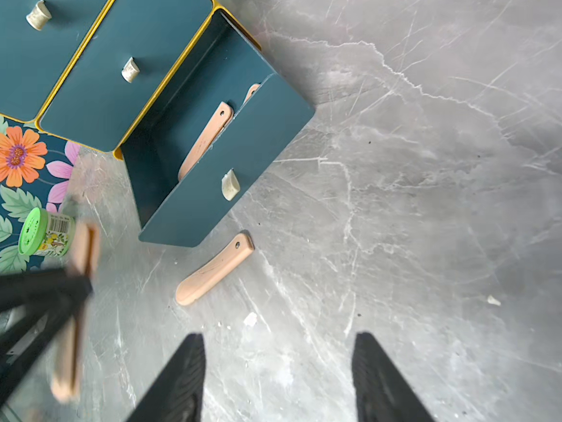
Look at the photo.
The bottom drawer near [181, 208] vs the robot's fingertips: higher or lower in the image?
Higher.
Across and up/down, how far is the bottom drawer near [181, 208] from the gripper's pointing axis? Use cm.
7.9 cm to the left, then 7.4 cm down.
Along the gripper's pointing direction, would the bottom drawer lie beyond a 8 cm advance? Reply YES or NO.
YES.
